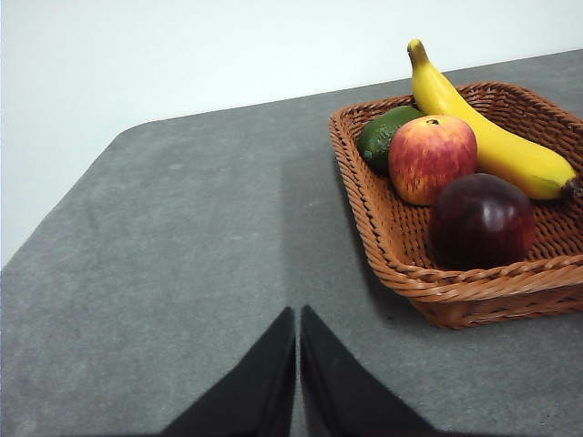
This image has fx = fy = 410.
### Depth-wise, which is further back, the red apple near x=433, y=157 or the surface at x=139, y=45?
The surface at x=139, y=45

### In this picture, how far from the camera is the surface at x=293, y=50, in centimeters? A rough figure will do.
About 67cm

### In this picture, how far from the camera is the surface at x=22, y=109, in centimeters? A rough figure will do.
About 69cm

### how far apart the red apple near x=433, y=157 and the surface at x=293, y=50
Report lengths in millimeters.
About 436mm

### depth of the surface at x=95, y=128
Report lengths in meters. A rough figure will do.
About 0.71m

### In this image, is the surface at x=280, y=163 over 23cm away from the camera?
Yes

